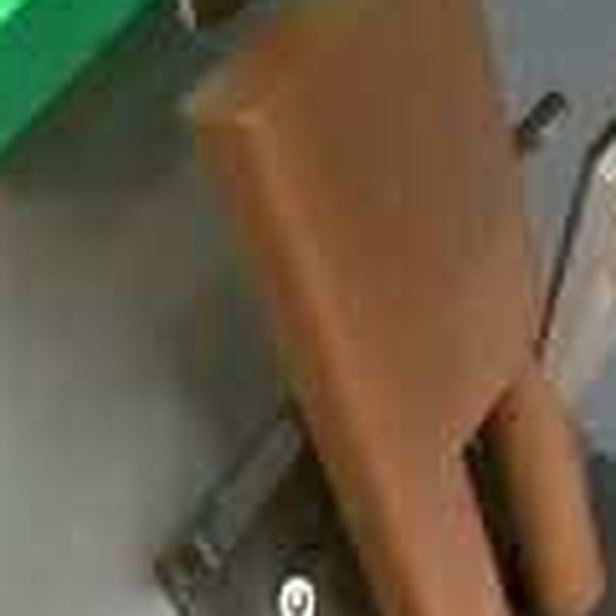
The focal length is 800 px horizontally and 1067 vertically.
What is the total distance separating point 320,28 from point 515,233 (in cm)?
6.1

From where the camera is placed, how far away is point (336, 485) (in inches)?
6.71

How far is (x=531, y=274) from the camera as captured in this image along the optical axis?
178mm

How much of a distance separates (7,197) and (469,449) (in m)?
0.145

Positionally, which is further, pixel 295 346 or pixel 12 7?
pixel 12 7

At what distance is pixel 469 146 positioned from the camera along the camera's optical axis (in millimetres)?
159

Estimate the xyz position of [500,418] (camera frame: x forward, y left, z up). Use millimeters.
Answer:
(195, -47, -20)

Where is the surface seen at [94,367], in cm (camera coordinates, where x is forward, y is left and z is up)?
(22.4, 5.8, -1.2)

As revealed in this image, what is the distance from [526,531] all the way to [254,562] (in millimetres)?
73

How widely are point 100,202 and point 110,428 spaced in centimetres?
5.0

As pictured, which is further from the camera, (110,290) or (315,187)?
(110,290)

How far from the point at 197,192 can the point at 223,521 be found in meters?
0.105

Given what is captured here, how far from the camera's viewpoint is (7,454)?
213mm

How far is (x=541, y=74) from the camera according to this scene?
291mm

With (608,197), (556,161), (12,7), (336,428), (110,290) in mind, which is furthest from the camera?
(556,161)

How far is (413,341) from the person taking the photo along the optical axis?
0.157 m

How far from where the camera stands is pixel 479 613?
0.609 ft

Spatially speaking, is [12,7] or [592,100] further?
[592,100]

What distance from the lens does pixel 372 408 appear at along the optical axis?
153 mm

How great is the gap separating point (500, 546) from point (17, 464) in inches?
5.42

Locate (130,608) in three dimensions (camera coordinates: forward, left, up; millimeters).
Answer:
(213, 46, -59)

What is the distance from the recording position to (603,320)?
12.6cm

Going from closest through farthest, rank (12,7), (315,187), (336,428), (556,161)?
(315,187), (336,428), (12,7), (556,161)
